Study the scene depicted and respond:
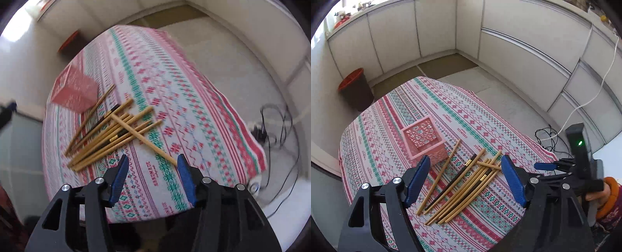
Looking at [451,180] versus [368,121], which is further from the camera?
[368,121]

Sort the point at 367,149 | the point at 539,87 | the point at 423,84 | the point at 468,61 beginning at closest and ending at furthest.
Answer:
the point at 367,149 < the point at 423,84 < the point at 539,87 < the point at 468,61

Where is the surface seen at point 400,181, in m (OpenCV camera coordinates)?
(-0.050, 0.041, 0.073)

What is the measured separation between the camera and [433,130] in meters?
0.290

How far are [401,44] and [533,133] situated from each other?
1252mm

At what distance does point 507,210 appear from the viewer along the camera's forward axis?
0.229m

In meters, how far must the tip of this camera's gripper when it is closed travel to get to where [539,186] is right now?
0.083

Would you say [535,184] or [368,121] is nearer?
[535,184]

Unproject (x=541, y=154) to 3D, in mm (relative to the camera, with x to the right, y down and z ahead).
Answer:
(236, 87, 315)

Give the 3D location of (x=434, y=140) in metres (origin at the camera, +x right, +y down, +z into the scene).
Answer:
(-0.088, 0.038, 0.322)

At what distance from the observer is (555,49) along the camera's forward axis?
0.381 meters

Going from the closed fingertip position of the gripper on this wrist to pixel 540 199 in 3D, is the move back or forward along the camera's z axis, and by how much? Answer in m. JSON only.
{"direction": "back", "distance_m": 0.076}

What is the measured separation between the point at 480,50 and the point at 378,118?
2.983 ft

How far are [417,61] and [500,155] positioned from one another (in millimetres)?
1175

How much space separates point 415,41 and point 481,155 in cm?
110.4

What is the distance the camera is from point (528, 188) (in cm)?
7.1

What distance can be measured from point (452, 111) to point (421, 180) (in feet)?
1.019

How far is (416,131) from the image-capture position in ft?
0.831

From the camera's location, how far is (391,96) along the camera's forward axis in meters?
0.407

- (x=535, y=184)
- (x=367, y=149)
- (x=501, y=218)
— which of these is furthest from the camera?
(x=367, y=149)

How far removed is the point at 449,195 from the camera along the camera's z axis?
25.1 centimetres

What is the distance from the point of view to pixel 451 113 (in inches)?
15.16

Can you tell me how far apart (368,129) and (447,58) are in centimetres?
108.5

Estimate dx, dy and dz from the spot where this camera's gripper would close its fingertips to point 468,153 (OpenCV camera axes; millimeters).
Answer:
(5, 36, 184)

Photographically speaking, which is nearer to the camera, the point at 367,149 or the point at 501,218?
the point at 501,218

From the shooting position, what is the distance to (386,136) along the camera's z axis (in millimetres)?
327

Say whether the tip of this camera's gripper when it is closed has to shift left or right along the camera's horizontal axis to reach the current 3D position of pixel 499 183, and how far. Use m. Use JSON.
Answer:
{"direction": "right", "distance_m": 0.084}
